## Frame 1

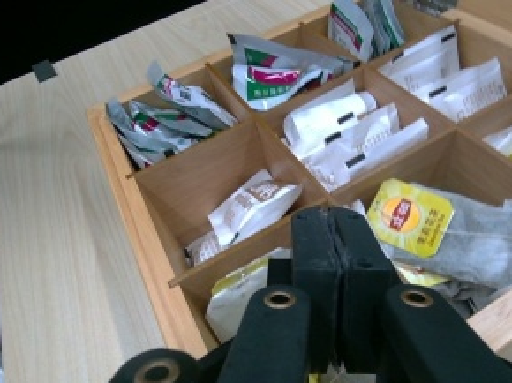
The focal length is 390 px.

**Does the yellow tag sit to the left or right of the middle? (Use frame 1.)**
right

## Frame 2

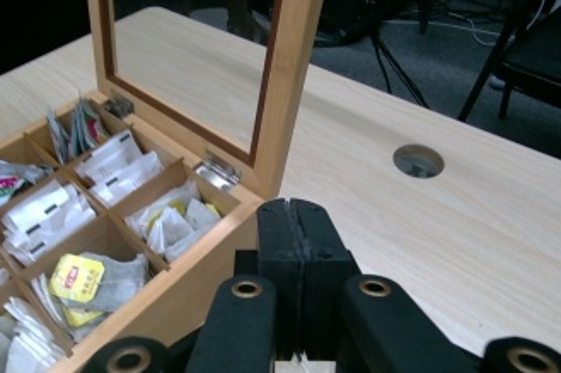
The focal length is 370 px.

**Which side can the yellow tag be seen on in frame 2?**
left

